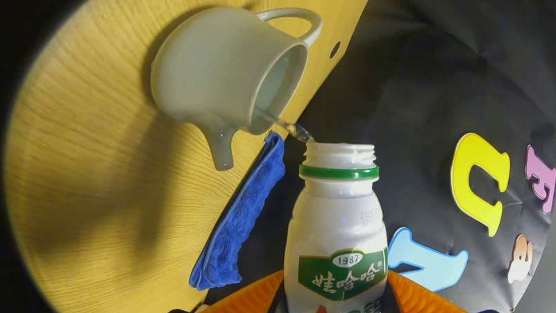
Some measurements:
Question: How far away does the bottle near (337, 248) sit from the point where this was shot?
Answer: 0.081 m

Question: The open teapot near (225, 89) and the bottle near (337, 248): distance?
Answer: 0.080 m

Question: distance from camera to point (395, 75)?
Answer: 0.568 m

